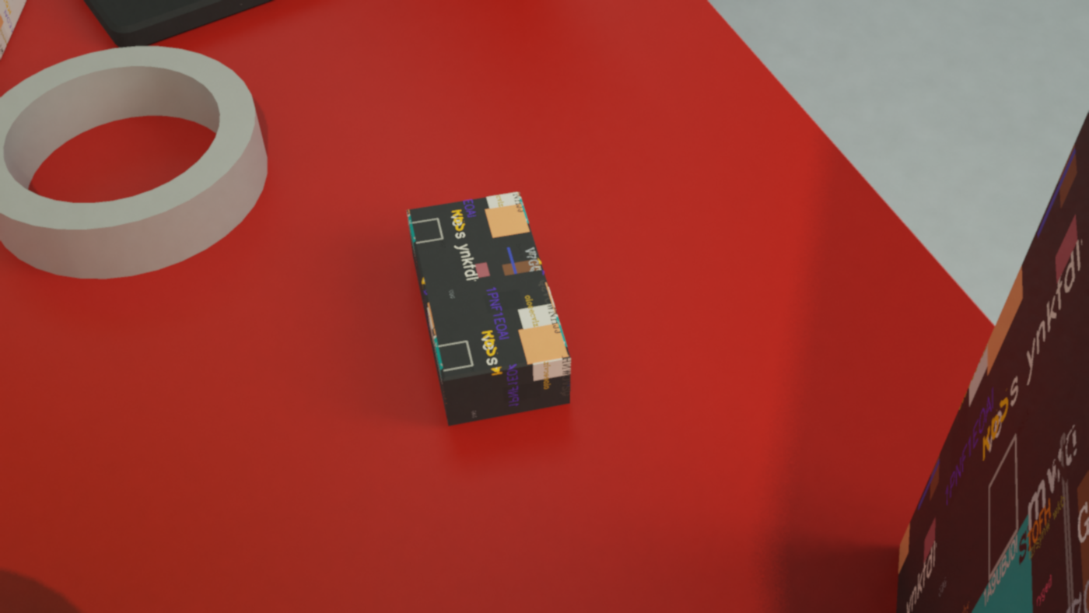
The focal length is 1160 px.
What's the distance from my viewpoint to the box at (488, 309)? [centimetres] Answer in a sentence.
In camera coordinates, the box at (488, 309) has a depth of 36.0 cm.

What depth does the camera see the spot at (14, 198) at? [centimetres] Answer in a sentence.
In camera coordinates, the spot at (14, 198) has a depth of 39.5 cm.

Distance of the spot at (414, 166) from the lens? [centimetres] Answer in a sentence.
From the viewpoint of this photo, the spot at (414, 166) is 44.0 cm away.

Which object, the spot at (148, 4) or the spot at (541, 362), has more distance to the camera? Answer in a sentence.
Of the spot at (148, 4) and the spot at (541, 362), the one with the larger depth is the spot at (148, 4).

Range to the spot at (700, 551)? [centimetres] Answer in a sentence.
The camera is separated from the spot at (700, 551) by 33.0 cm.

